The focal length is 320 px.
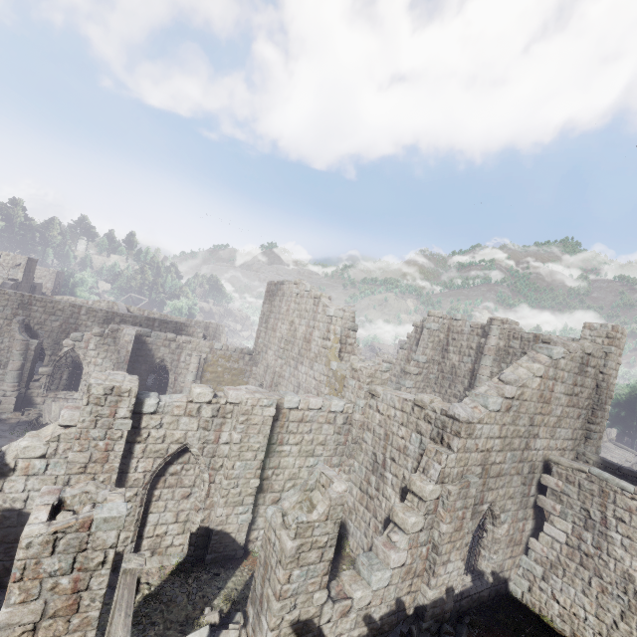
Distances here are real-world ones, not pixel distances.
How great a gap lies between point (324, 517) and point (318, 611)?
7.57ft

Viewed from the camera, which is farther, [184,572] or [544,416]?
[544,416]

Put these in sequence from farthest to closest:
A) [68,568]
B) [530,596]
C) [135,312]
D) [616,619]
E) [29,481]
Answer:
[135,312]
[530,596]
[616,619]
[29,481]
[68,568]

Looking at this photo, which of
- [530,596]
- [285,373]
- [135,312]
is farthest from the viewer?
[135,312]

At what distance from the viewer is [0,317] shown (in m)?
21.5

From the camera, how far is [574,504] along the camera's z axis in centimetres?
1170

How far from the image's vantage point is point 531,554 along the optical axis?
40.7ft

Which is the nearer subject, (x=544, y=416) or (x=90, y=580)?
(x=90, y=580)

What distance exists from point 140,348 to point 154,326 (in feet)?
14.1

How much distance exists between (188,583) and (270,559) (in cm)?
502

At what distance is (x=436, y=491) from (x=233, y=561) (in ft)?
25.6

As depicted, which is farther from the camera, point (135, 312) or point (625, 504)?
point (135, 312)

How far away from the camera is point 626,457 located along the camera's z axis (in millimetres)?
32062

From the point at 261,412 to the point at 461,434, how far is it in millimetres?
6833

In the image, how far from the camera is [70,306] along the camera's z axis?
23.4m

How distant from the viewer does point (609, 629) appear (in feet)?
33.9

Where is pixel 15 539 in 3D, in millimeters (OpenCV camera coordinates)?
(-8415, 6149, 8844)

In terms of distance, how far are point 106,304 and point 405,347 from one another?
29.8 metres

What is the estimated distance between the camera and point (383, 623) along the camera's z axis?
29.9ft

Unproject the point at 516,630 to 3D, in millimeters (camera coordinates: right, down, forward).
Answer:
(6702, 10585, 10805)

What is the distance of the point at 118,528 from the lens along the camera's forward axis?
529cm

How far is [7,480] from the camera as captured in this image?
8.64 m

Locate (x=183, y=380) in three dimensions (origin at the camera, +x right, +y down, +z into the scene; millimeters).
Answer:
(-10090, 4654, 23828)
